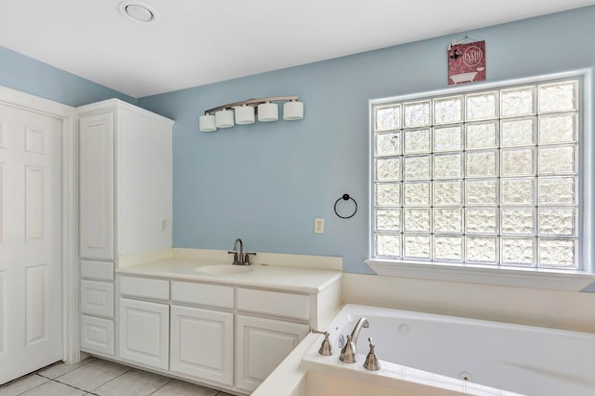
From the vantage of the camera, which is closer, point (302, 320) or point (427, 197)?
point (302, 320)

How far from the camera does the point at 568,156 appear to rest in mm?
1775

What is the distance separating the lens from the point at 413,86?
204 centimetres

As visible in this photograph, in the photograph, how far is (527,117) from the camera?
1.86 metres

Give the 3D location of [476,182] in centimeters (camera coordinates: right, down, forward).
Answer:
(116, -10, 197)

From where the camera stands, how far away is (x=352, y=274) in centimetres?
217

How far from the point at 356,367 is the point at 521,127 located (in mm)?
1713

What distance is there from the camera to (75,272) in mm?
2469

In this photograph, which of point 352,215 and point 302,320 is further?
point 352,215

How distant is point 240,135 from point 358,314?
1660 mm

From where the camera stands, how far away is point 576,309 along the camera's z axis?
1689 mm

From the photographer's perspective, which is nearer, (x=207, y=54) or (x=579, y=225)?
(x=579, y=225)

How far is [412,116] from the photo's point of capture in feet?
7.00

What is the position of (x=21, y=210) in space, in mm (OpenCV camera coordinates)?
(-1968, 92, 2189)

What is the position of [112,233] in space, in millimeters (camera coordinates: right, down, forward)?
(-1403, 266, 2330)

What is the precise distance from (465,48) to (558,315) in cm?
167

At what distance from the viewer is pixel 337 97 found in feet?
7.35

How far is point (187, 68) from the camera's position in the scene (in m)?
2.41

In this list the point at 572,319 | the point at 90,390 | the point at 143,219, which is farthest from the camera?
the point at 143,219

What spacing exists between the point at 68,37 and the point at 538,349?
3301 millimetres

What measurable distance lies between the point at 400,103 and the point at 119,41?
1.93 m

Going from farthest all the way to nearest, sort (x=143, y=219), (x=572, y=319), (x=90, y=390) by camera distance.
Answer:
(x=143, y=219)
(x=90, y=390)
(x=572, y=319)

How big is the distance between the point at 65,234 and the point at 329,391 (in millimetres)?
2337
